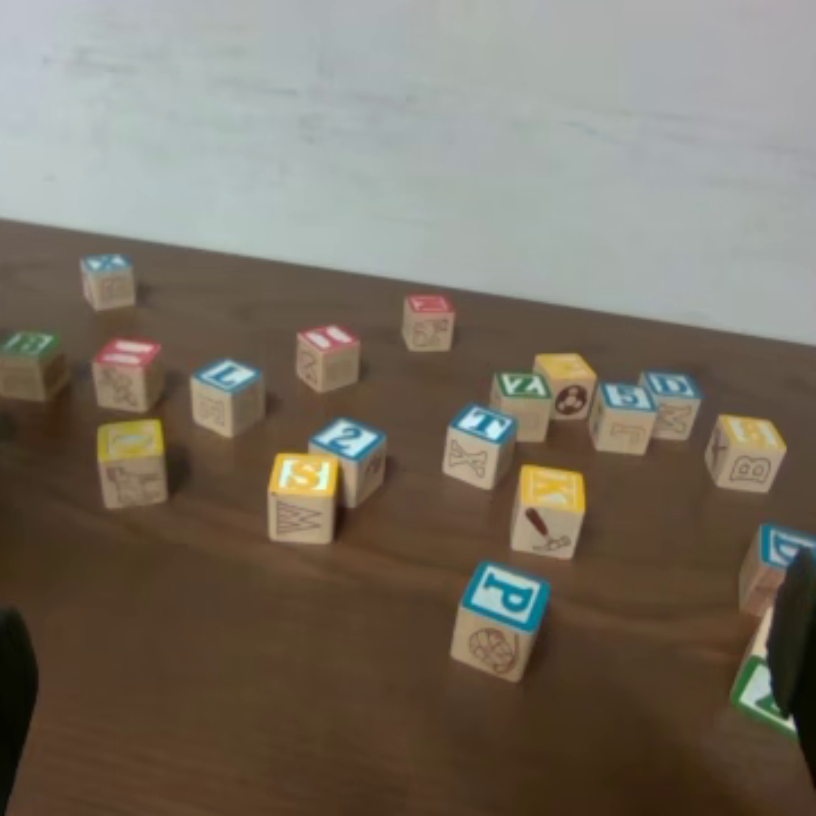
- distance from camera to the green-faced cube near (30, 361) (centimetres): 41.5
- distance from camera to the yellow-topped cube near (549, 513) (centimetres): 34.1
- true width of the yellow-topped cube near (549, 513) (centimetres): 3.2
